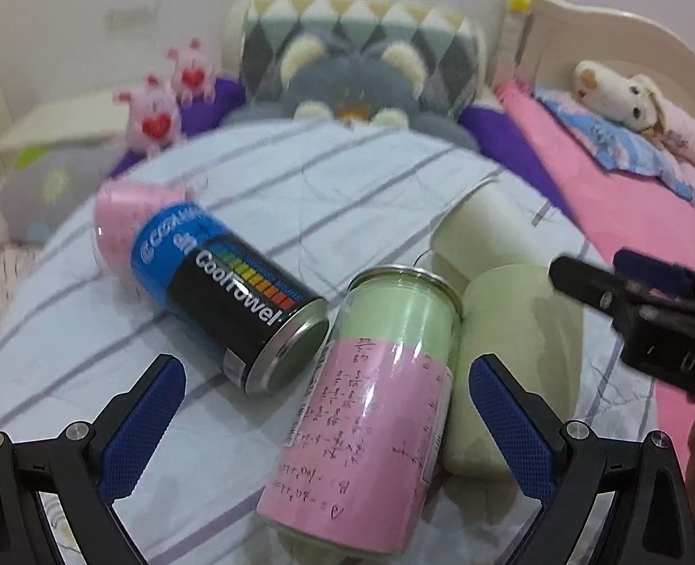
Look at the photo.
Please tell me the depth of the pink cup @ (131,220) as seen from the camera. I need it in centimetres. 17.7 cm from the camera.
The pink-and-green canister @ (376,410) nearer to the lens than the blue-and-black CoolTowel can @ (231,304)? yes
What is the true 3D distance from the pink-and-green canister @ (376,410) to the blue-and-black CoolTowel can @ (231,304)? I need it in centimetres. I'd say 8.0 cm.
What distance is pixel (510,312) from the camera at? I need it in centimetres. I'd say 15.6 cm.
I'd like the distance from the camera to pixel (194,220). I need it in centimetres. Roughly 17.9 cm.
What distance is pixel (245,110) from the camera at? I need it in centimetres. The depth is 71.2 cm.
